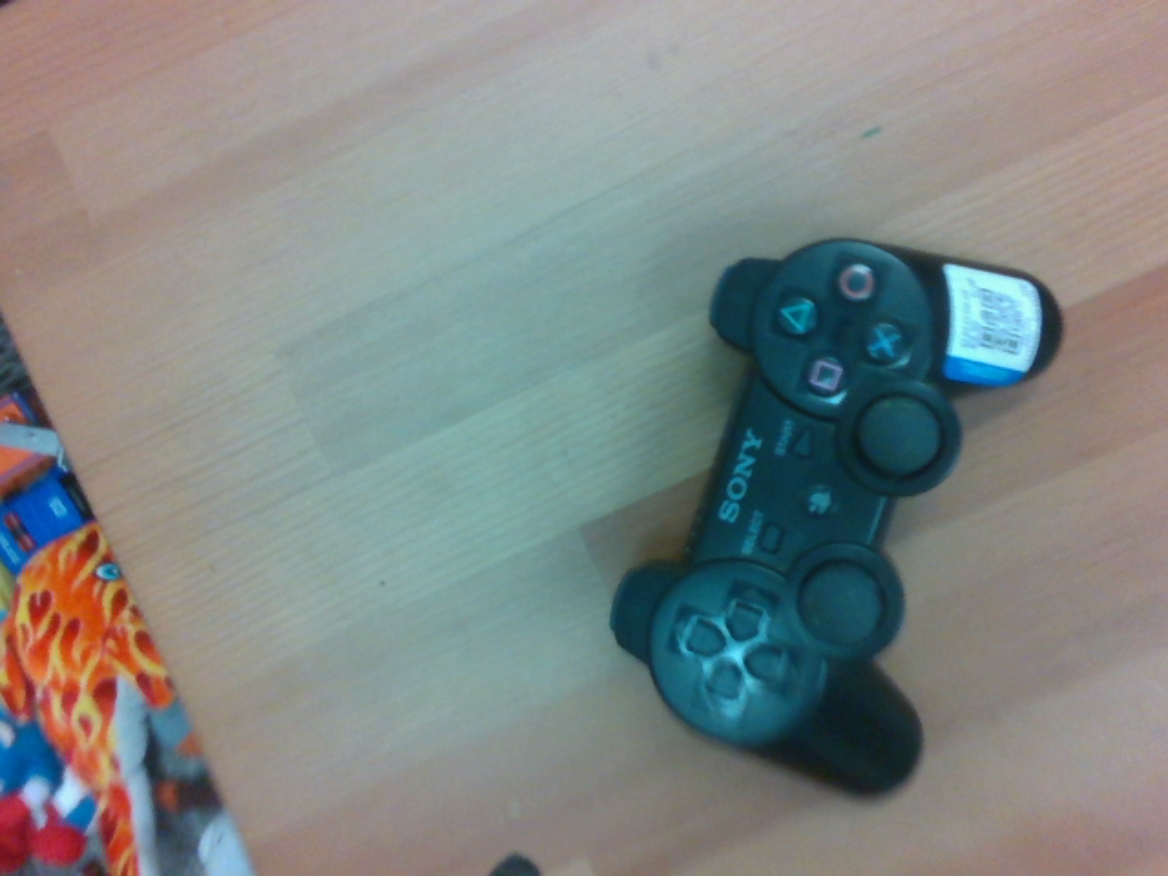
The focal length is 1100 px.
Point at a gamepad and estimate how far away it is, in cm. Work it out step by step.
Pixel: (760, 630)
Edges: (741, 746), (910, 250)
Size in the image = sqrt((910 - 741)**2 + (746 - 250)**2) = 524 px
Actual size ~ 13.4 cm
Depth = focal length * actual size / size in the image = 1100 * 13.4 / 524 = 28.1 cm
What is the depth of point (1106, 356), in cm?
31.8
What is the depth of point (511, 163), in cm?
32.6
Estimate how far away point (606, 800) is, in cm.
32.8
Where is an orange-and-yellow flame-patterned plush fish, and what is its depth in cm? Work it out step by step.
Pixel: (83, 670)
Edges: (28, 564), (154, 829)
Size in the image = sqrt((154 - 28)**2 + (829 - 564)**2) = 293 px
Actual size ~ 20.1 cm
Depth = focal length * actual size / size in the image = 1100 * 20.1 / 293 = 75.5 cm
